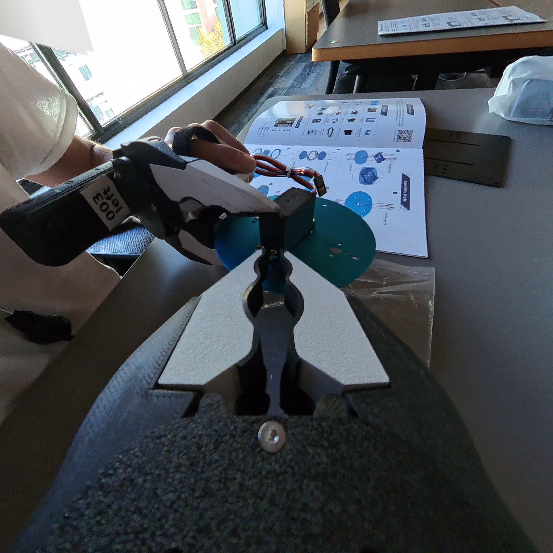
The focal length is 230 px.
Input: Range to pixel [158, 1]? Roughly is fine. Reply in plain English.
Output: The distance from the camera to pixel [158, 1] is 73 in.
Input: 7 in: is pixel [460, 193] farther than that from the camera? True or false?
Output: true
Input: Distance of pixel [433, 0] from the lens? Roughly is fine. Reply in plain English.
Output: The z-distance from the camera to pixel [433, 0] is 40 in.
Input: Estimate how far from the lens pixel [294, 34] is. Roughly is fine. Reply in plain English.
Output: The depth at pixel [294, 34] is 136 in.
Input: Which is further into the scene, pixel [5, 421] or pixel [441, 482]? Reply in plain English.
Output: When pixel [5, 421] and pixel [441, 482] are compared by camera distance, the farther is pixel [5, 421].
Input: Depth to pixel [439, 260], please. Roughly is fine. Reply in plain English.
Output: The picture puts pixel [439, 260] at a depth of 9 in.
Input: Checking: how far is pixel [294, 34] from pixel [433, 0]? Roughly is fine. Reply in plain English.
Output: The real-world distance between pixel [294, 34] and pixel [433, 0] is approximately 136 in.
